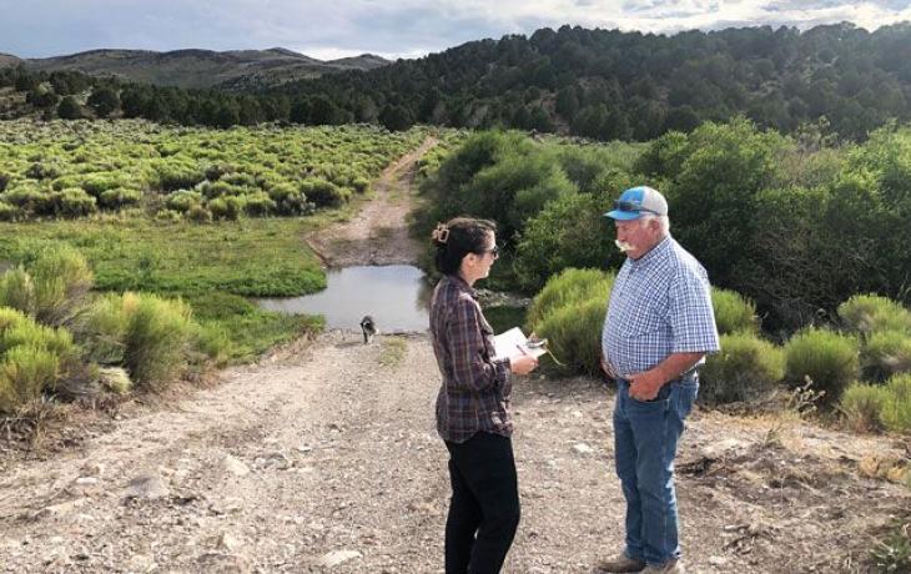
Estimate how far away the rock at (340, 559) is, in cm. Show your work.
Edges: (318, 565), (359, 552)
Real size ≈ 28.6 cm
Size in the image = √((359 − 318)² + (565 − 552)²) = 43 px
Focal length ≈ 730 px
Distance = focal length × real size ÷ size in the image = 730 × 28.6 ÷ 43 = 485.5 cm
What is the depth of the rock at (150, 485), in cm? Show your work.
Edges: (125, 489), (169, 489)
Real size ≈ 34.7 cm
Size in the image = 169 − 125 = 44 px
Distance = focal length × real size ÷ size in the image = 730 × 34.7 ÷ 44 = 575.7 cm
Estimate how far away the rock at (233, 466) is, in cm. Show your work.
Edges: (223, 458), (248, 473)
Real size ≈ 25.7 cm
Size in the image = √((248 − 223)² + (473 − 458)²) = 29 px
Distance = focal length × real size ÷ size in the image = 730 × 25.7 ÷ 29 = 646.9 cm
